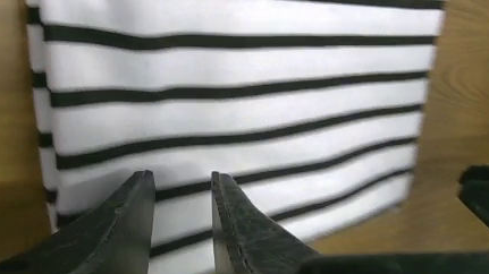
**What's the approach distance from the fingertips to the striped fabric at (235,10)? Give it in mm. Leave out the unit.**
66

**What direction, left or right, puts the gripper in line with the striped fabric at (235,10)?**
right

